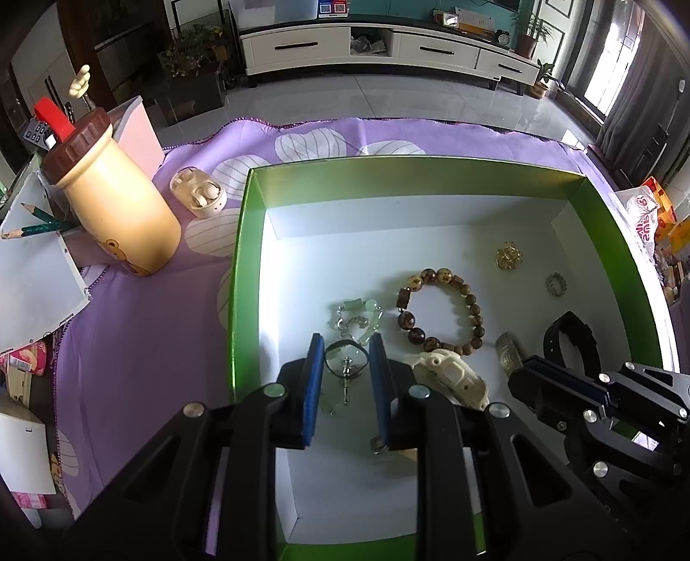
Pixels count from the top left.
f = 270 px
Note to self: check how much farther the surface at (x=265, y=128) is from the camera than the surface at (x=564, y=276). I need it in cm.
Roughly 8.4cm.
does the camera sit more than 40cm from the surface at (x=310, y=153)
No.
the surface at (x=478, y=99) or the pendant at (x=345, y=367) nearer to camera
The pendant at (x=345, y=367).
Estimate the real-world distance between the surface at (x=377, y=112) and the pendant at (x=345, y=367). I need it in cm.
Roughly 122.6cm.
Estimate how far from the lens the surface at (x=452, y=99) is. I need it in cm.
Roughly 119.4cm.
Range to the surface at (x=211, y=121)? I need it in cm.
Roughly 107.7cm.
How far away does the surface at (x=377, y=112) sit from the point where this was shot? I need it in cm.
Roughly 106.6cm.
